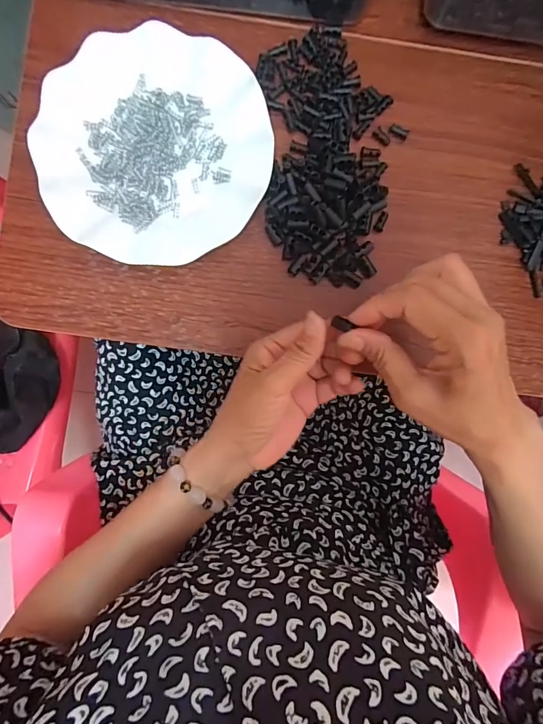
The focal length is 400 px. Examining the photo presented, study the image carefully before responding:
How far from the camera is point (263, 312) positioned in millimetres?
351

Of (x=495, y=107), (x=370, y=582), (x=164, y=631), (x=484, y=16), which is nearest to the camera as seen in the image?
(x=164, y=631)

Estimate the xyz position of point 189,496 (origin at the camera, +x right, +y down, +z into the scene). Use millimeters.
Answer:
(-60, 97, 292)

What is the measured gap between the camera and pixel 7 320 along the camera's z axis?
33.9 cm

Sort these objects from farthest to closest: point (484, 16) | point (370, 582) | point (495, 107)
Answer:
point (495, 107) → point (484, 16) → point (370, 582)

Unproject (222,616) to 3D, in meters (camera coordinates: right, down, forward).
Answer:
(-0.026, 0.133, 0.210)

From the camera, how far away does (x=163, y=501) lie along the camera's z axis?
0.293m

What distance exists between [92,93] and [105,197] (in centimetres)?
8.6

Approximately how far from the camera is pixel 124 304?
1.146ft

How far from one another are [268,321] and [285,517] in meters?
0.172

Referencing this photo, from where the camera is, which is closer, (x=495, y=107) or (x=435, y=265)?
(x=435, y=265)

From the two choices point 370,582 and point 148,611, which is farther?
point 370,582

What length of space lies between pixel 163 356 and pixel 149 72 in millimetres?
264

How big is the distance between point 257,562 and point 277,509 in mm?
115

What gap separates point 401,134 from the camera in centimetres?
34.9

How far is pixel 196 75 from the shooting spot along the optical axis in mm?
331

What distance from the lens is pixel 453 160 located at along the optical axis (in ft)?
1.166

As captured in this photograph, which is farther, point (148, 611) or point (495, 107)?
point (495, 107)

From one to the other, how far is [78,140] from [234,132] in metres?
0.127

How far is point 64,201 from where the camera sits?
320mm

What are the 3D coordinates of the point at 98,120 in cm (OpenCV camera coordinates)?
(-14.4, -20.0, 33.4)

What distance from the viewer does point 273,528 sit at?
1.104ft

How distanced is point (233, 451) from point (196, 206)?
0.673 feet
